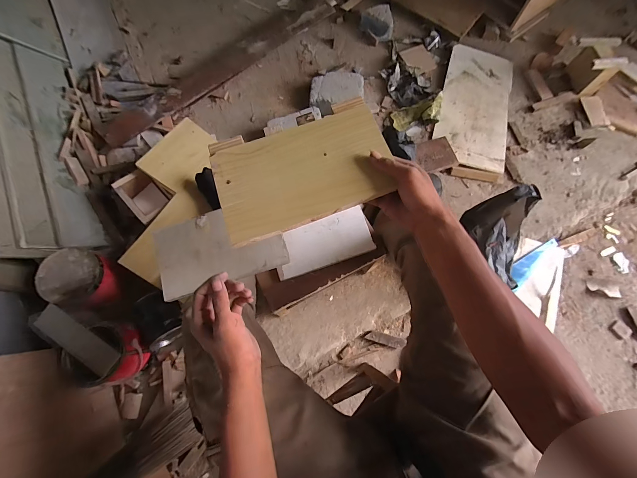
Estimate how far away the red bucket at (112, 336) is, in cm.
79.2
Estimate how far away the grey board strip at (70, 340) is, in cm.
73.8
